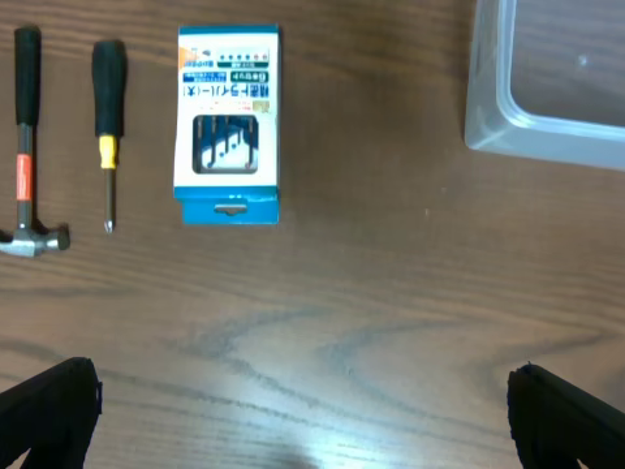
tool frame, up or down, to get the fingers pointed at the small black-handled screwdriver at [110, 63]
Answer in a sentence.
In the end effector's frame, the vertical direction toward the small black-handled screwdriver at [110, 63] is up.
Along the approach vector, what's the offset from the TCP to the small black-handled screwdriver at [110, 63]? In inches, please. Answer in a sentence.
To be level with the small black-handled screwdriver at [110, 63], the gripper must still advance 11in.
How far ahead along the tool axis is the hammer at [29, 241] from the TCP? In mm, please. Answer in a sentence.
To be level with the hammer at [29, 241], the gripper must still advance 213mm.
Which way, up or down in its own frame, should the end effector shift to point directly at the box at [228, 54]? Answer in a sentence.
In the end effector's frame, pointing straight at the box at [228, 54] requires the gripper to move up.
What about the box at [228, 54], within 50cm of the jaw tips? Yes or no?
Yes
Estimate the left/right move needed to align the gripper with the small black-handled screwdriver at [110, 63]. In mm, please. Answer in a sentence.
The horizontal offset in the image from the tool tip to the small black-handled screwdriver at [110, 63] is 153mm to the left.
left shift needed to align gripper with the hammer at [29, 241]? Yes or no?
Yes
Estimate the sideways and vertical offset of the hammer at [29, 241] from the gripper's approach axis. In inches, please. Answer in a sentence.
The sideways and vertical offset from the gripper's axis to the hammer at [29, 241] is 8in to the left and 3in down.
